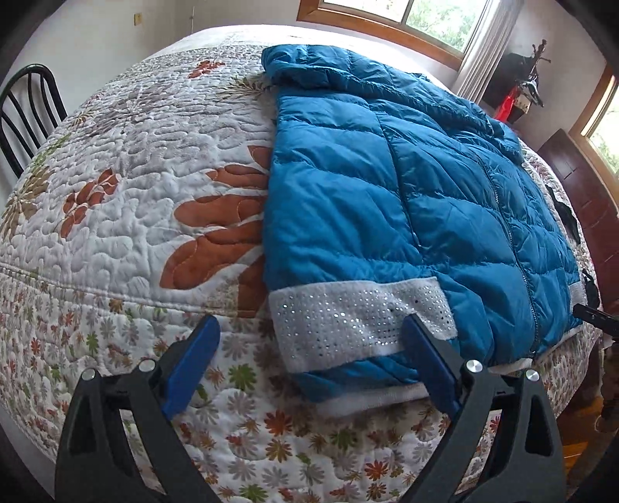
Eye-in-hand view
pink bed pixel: not in the image
